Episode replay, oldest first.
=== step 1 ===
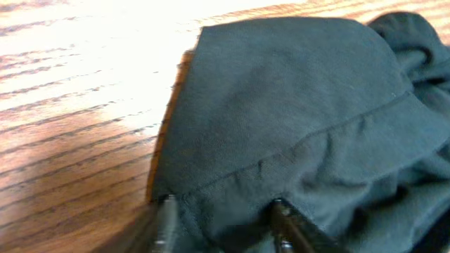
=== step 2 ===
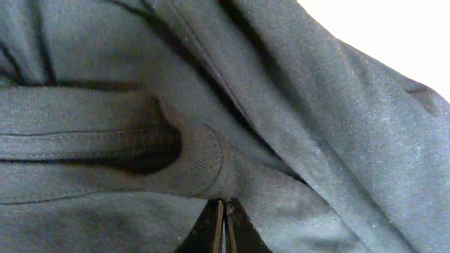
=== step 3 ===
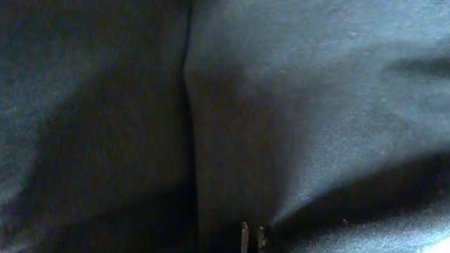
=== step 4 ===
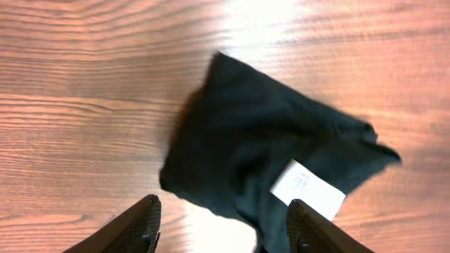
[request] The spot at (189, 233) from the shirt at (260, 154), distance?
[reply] 171 mm
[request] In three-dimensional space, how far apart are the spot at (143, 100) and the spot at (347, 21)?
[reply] 246 mm
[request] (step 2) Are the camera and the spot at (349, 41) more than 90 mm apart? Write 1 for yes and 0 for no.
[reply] 1
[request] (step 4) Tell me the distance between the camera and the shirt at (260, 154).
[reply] 258 mm
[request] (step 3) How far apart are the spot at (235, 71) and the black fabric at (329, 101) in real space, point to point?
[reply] 44 mm
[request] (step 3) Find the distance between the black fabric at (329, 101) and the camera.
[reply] 129 mm
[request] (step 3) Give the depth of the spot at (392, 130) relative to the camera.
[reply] 140 mm
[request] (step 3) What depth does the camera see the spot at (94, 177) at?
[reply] 111 mm
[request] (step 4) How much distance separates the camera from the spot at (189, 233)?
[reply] 331 mm
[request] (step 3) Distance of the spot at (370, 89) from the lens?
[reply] 131 mm
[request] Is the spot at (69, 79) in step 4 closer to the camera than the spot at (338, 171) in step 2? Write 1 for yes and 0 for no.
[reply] 0
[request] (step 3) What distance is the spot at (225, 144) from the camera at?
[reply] 120 mm
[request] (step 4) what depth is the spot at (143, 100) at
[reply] 262 mm
